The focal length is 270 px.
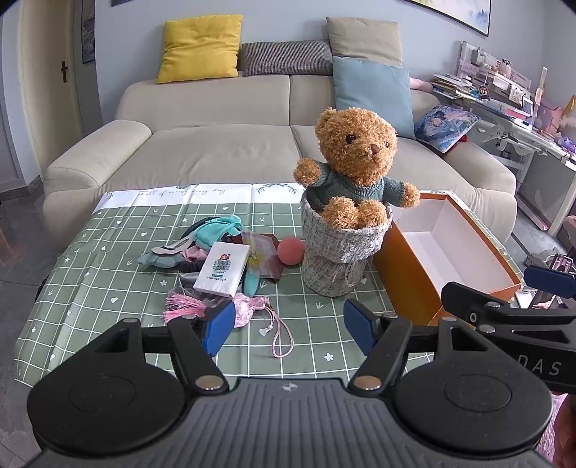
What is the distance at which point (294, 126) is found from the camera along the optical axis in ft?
3.881

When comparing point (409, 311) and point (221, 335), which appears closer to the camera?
point (221, 335)

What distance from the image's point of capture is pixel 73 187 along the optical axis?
732mm

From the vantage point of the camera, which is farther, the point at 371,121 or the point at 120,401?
the point at 371,121

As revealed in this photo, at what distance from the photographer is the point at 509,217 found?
92.9cm

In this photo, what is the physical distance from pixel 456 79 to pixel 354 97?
799 millimetres

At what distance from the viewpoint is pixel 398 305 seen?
42.4 cm

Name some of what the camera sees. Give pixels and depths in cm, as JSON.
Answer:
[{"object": "white tissue pack", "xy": [223, 270], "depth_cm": 42.1}, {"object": "table", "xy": [107, 248], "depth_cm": 50.8}, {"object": "orange-red ball", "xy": [291, 251], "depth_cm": 49.3}]

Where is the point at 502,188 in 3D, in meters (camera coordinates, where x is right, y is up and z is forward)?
(0.970, 0.238, 0.920)

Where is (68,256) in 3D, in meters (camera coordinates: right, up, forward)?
(-0.516, -0.035, 0.469)

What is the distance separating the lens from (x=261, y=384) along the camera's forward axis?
0.060 meters

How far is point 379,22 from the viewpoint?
108.3 cm

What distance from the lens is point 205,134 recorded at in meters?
1.066

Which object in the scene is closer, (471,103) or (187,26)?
(187,26)

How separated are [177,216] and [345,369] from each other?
499mm

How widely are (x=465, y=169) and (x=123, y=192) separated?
1.358 metres

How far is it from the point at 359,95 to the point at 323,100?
0.627 ft

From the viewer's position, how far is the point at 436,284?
0.483 metres
